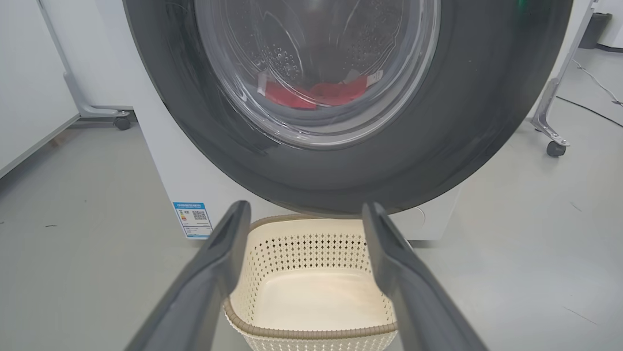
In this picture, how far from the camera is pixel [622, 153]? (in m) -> 0.938 meters.
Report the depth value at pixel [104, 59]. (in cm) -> 90.4 centimeters.
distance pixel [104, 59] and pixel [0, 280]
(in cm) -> 69.5 centimeters.
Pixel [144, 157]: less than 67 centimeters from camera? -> No.
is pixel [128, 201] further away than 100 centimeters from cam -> No.
